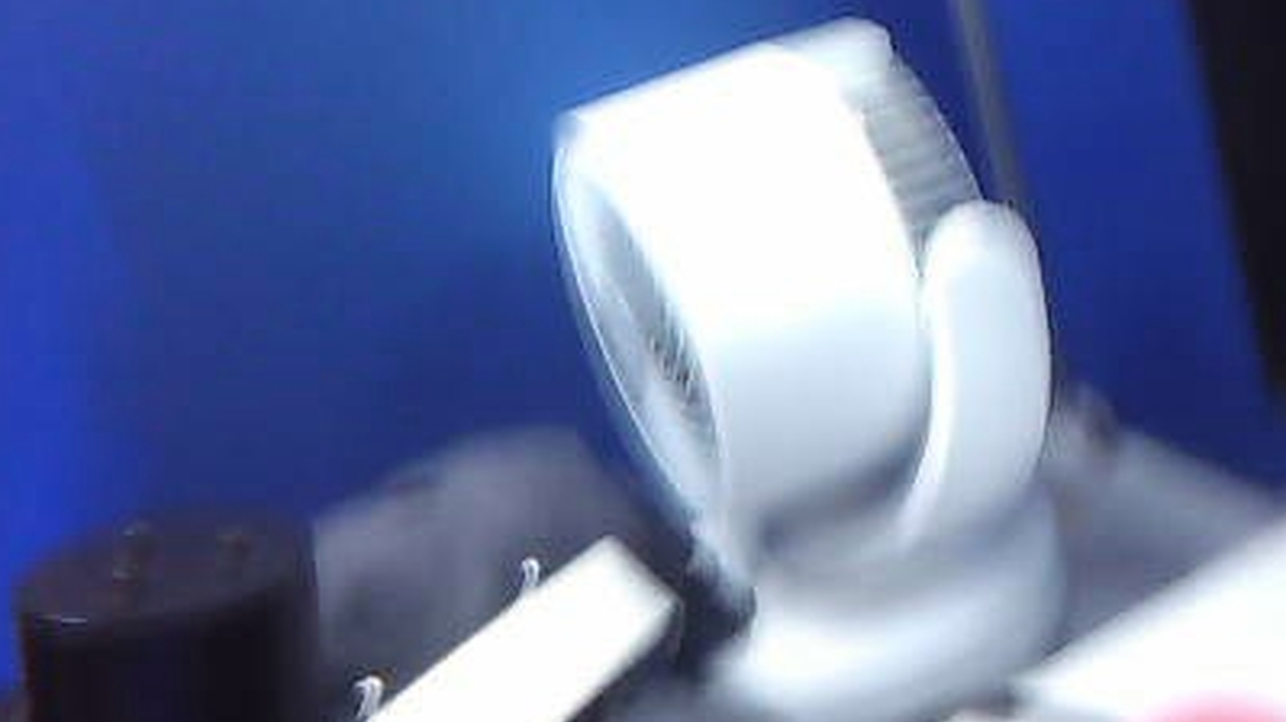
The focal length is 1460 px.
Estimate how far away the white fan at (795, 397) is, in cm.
61.9
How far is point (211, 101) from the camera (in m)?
0.66
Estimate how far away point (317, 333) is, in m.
0.69
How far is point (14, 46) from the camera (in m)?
0.62
